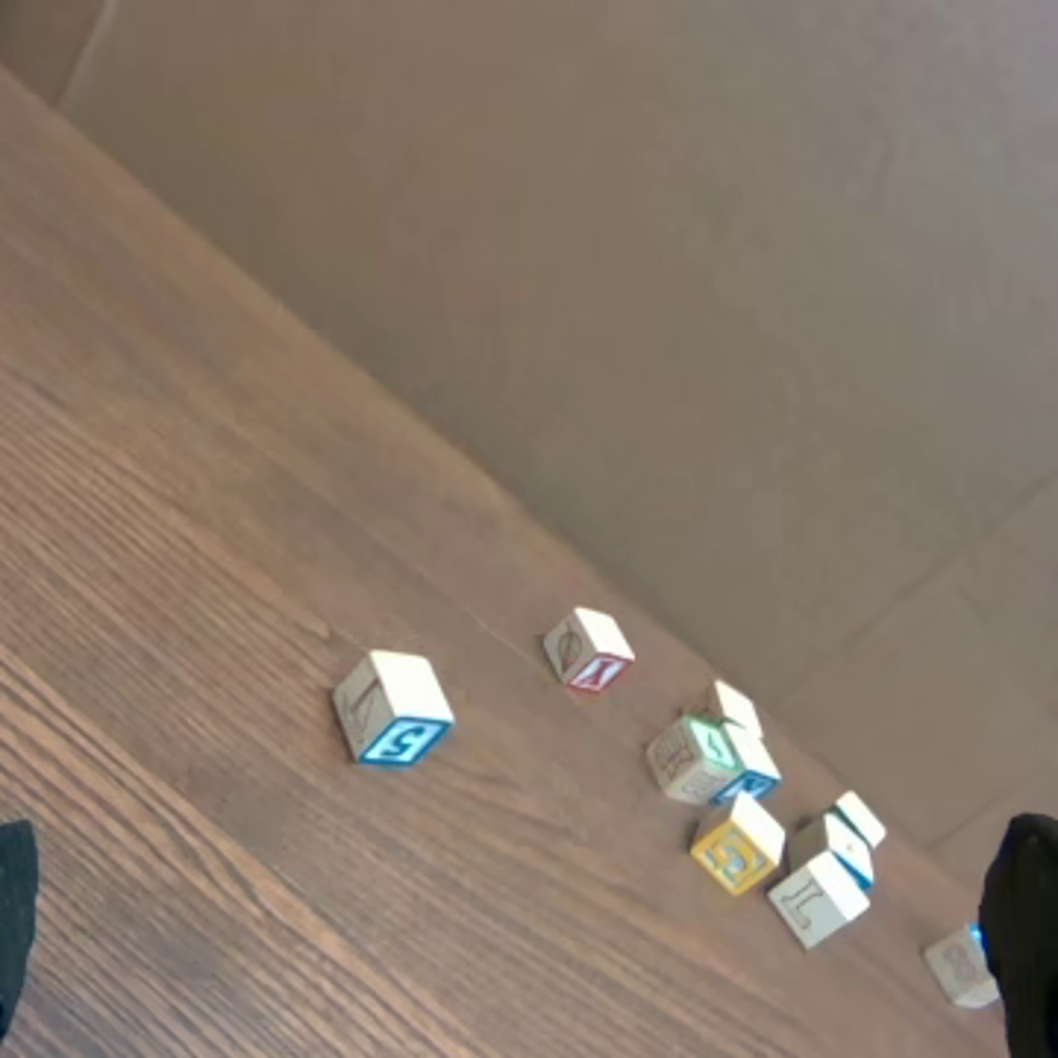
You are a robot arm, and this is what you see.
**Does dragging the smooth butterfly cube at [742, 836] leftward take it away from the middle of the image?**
No.

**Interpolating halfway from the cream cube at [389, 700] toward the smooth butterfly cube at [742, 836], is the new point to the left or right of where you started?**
Right.

